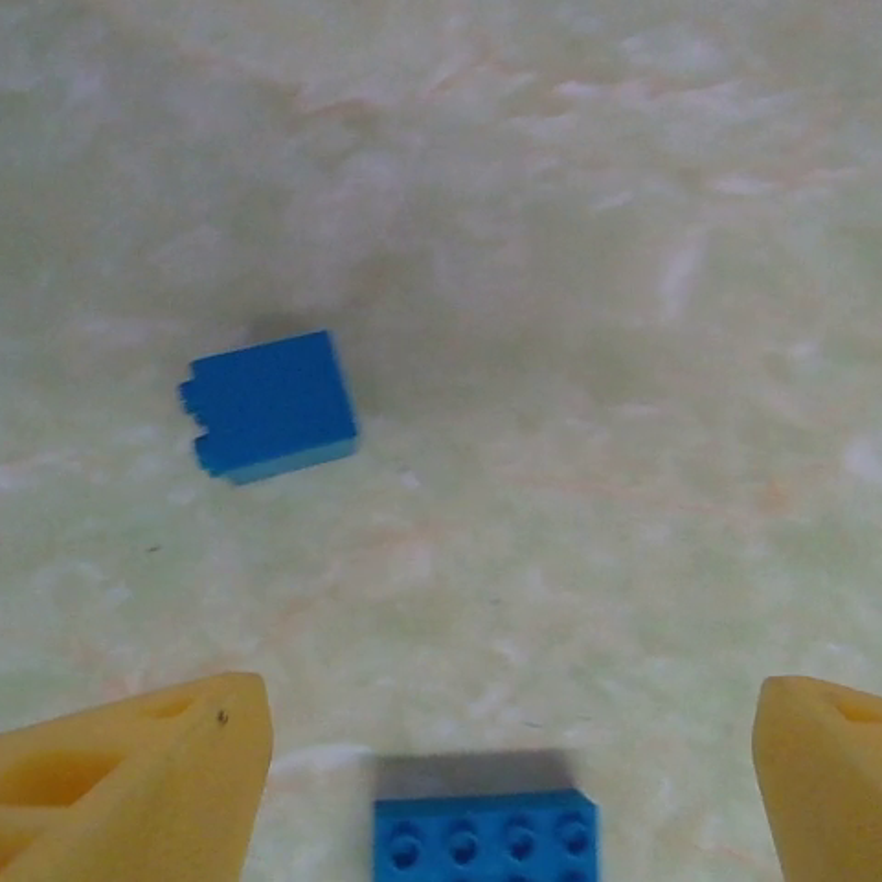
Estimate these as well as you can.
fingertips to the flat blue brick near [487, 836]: 13.1 centimeters.
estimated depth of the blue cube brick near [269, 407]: 19.6 centimeters.
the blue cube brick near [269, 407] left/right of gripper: Left.
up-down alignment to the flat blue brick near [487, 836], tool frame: Down by 12.1 centimeters.
